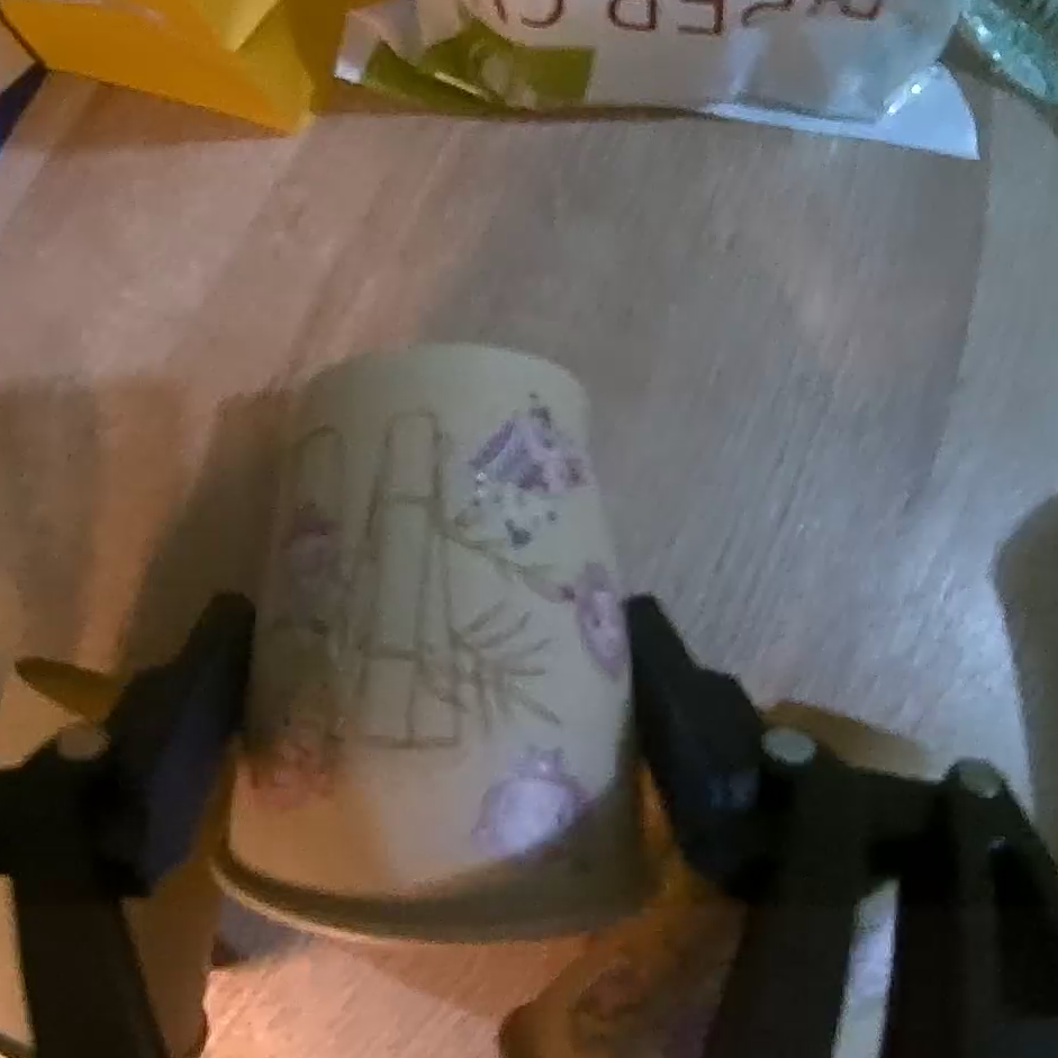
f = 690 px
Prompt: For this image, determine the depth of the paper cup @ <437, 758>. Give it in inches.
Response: 3.1 in.

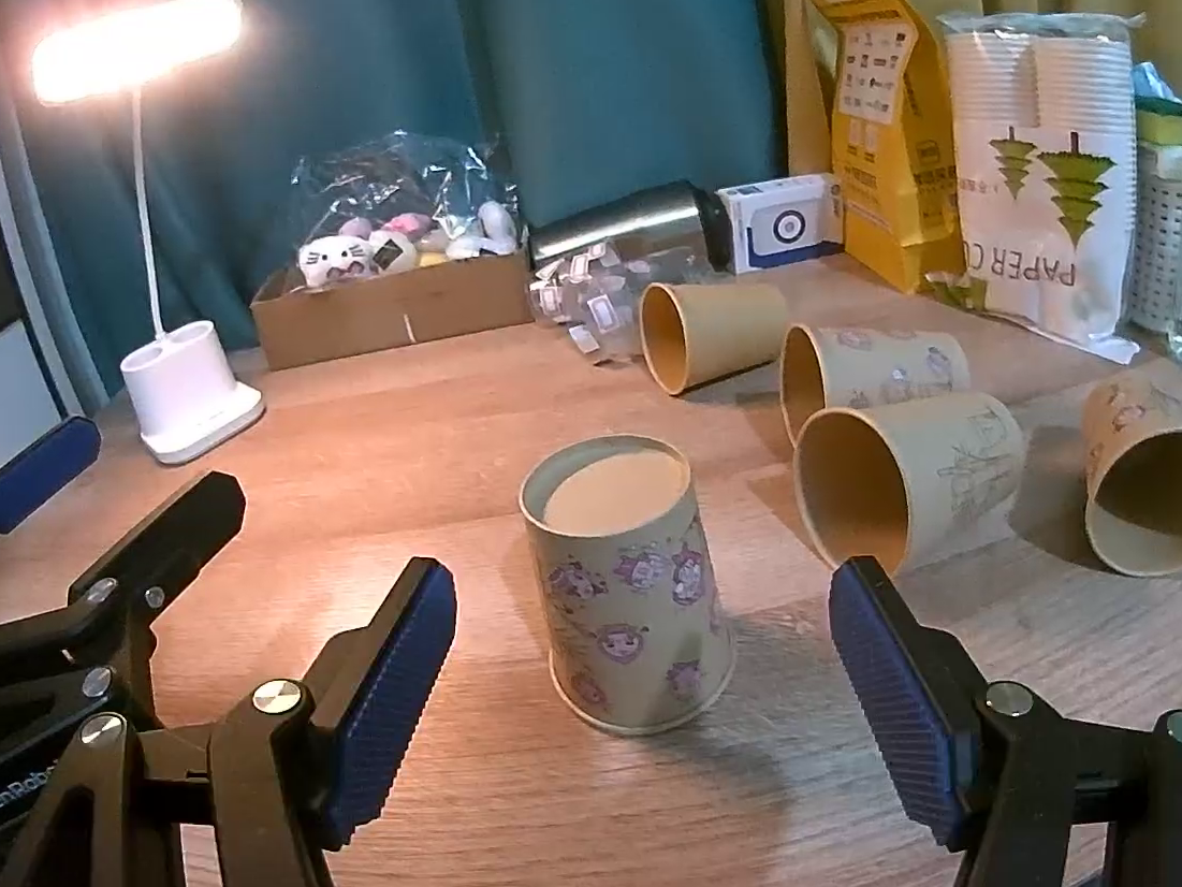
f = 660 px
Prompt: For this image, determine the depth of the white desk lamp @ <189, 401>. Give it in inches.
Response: 17.0 in.

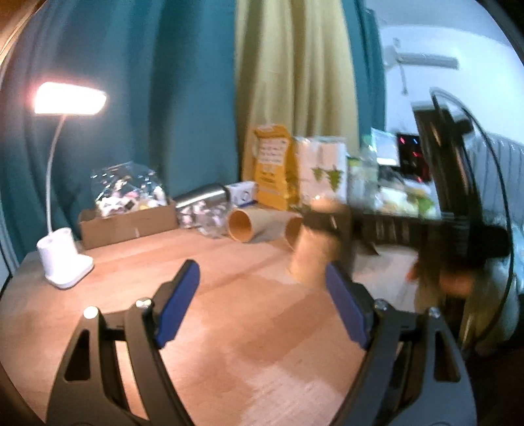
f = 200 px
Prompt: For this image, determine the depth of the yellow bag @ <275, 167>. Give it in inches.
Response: 23.5 in.

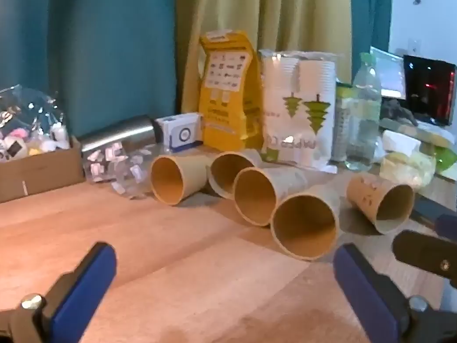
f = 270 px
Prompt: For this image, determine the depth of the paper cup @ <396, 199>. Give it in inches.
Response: 12.6 in.

